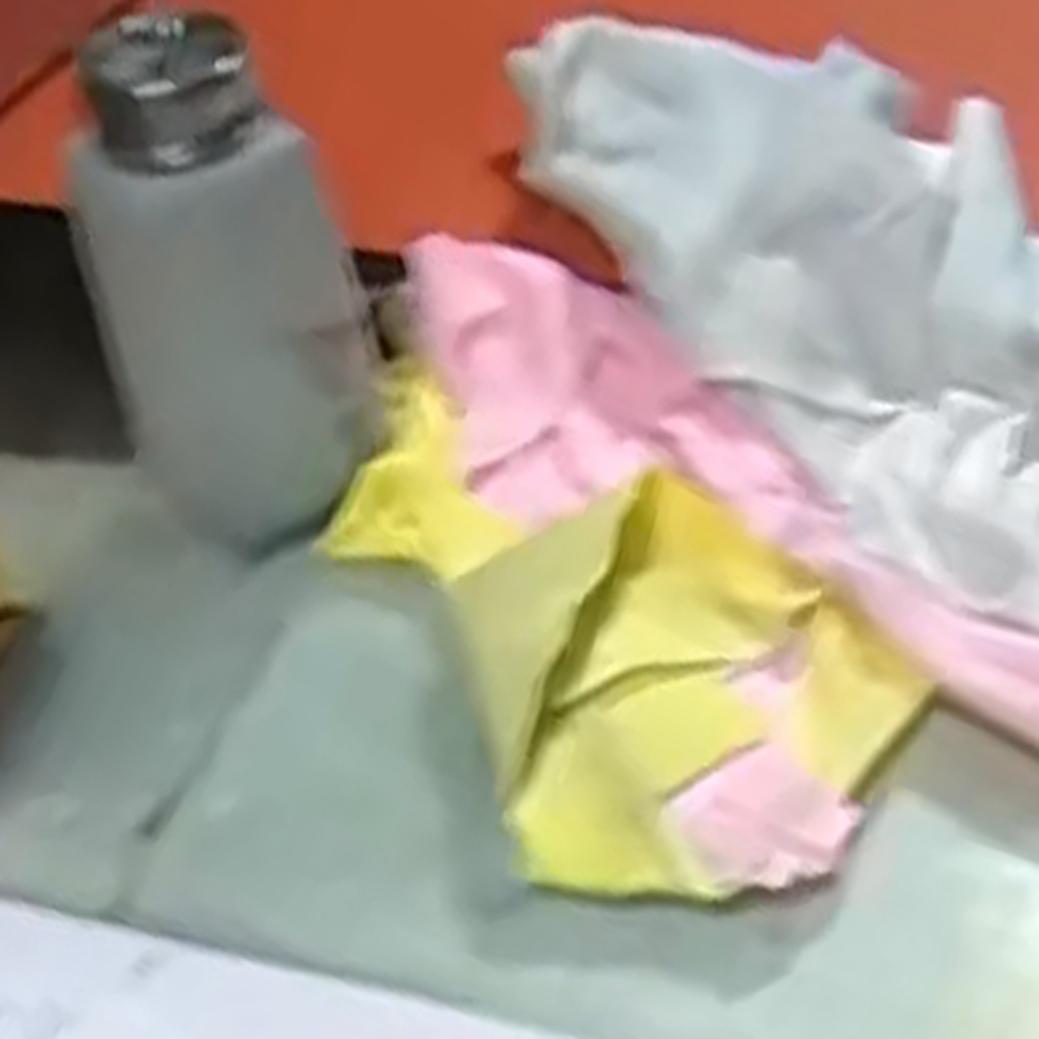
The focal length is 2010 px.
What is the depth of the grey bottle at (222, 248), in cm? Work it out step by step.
Edge pixels: (139, 13), (295, 540)
Real span ≈ 13.4 cm
Span in the image = √((295 − 139)² + (540 − 13)²) = 550 px
Depth = focal length × real span ÷ span in the image = 2010 × 13.4 ÷ 550 = 49.0 cm
